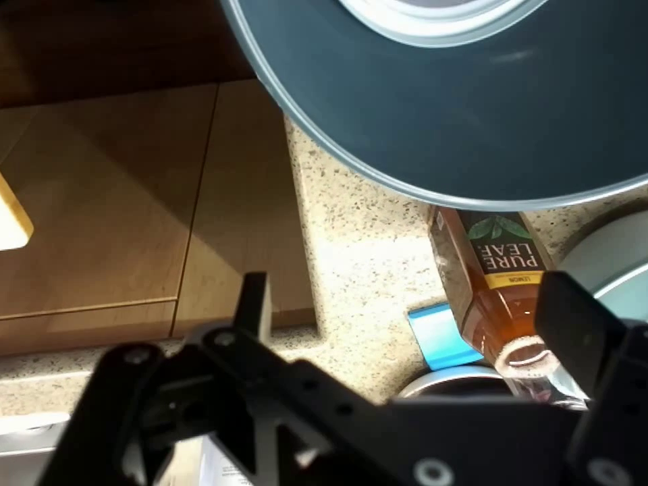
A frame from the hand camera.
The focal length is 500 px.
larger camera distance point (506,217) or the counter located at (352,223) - the counter located at (352,223)
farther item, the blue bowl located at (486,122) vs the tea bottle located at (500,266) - the tea bottle
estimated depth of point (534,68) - 29.6cm
